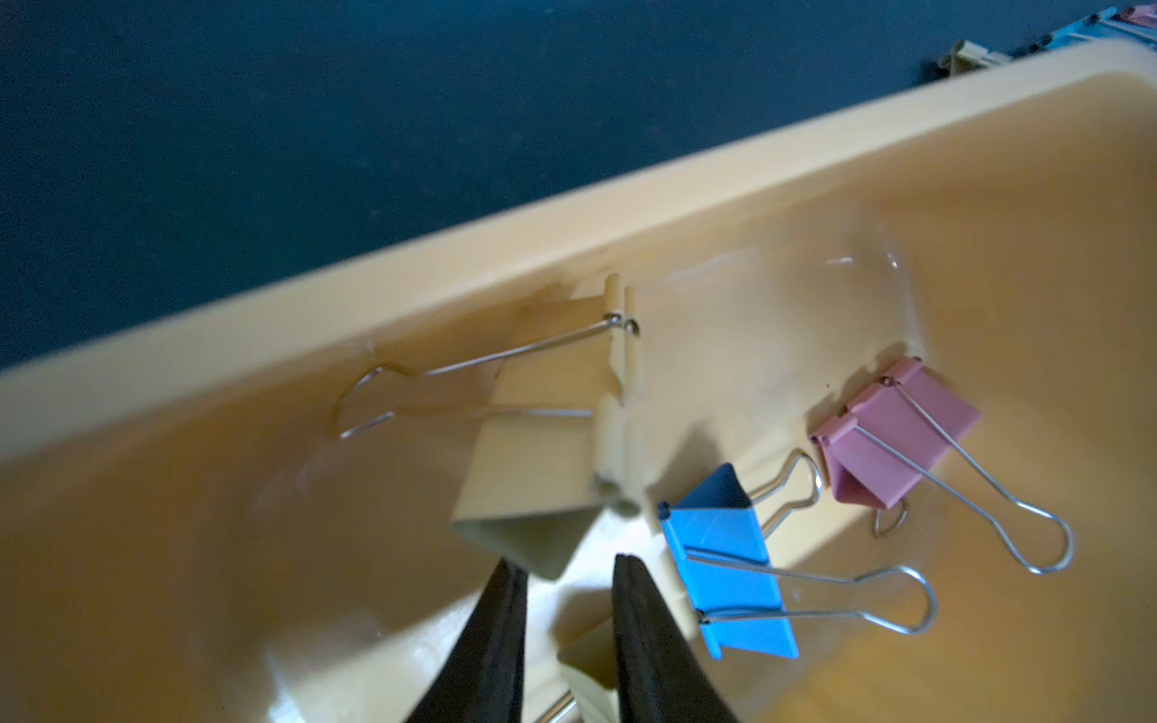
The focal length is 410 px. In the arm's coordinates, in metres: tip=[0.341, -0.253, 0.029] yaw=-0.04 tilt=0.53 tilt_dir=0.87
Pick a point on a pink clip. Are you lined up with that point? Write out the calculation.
Pink clip: pixel (869, 478)
Spot straight below the gripper: (553, 544)
Error right in the image: about 0.104 m
Error up in the image: about 0.009 m
Image right, in the arm's axes = (cos(yaw), sin(yaw)) = (cos(-0.04), sin(-0.04)) = (0.999, -0.040)
Image up, in the arm's axes = (-sin(yaw), cos(yaw)) = (0.040, 0.999)
Move = error right * image right + error up * image up = 0.104 * (0.999, -0.040) + 0.009 * (0.040, 0.999) = (0.104, 0.005) m
Target = tip + move = (0.341, -0.253) + (0.104, 0.005) = (0.445, -0.248) m
Distance to move = sqrt(0.104^2 + 0.005^2) = 0.104 m
Lined up (within 0.02 m)? 0.104 >= 0.02, so no
